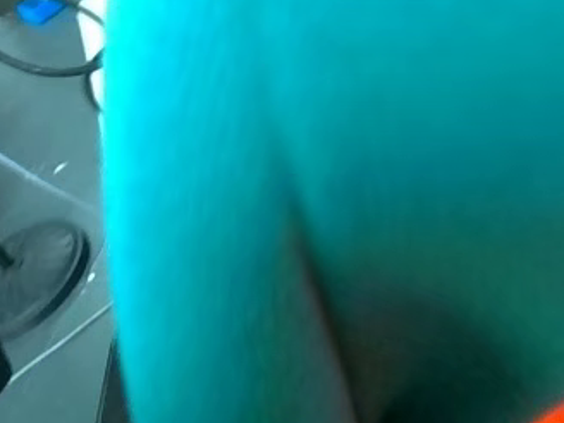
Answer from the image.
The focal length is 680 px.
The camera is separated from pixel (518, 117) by 5 cm.
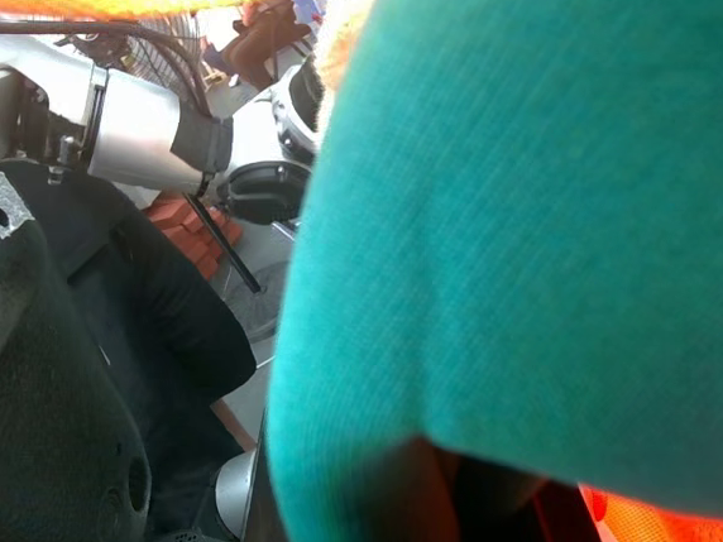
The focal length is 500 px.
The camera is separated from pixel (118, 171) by 30 cm.
